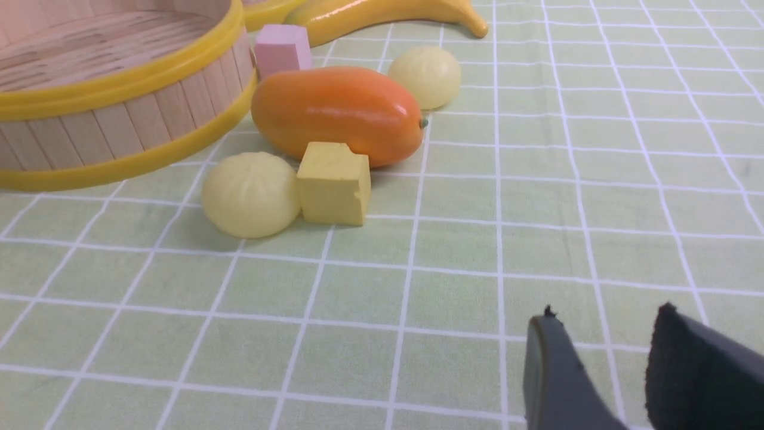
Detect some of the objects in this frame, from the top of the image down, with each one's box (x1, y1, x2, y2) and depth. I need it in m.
- round wooden basket: [0, 0, 257, 191], 0.311 m
- pink block: [254, 24, 312, 80], 0.402 m
- pale yellow ball: [387, 45, 461, 110], 0.374 m
- yellow cube block: [297, 142, 371, 226], 0.287 m
- pale yellow ball: [201, 152, 301, 239], 0.284 m

